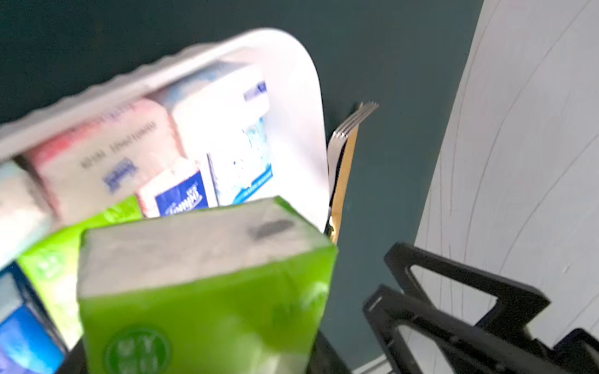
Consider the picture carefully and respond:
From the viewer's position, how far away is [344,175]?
15.18 inches

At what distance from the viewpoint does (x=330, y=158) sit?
36.1 centimetres

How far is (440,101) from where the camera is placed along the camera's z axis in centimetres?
50.5

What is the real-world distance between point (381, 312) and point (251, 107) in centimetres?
11.2

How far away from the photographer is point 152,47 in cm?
19.3

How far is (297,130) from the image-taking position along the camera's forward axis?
232mm

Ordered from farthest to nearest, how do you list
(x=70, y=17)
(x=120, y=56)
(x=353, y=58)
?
(x=353, y=58) > (x=120, y=56) > (x=70, y=17)

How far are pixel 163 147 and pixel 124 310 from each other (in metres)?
0.094

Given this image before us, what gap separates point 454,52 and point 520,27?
0.352 feet

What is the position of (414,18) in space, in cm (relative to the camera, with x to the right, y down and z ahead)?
(11.3, -16.4, 40.2)

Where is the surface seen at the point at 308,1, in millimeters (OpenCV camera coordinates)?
(7, -134, 281)

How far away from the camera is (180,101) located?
14.8 cm

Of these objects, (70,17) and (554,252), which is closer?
(70,17)

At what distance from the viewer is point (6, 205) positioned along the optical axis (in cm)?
10.2

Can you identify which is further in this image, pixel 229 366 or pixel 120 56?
pixel 120 56

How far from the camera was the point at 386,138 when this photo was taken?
16.99 inches

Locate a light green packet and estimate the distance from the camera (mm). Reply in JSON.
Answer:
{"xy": [195, 302], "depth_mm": 64}

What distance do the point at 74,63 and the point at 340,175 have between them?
266 mm
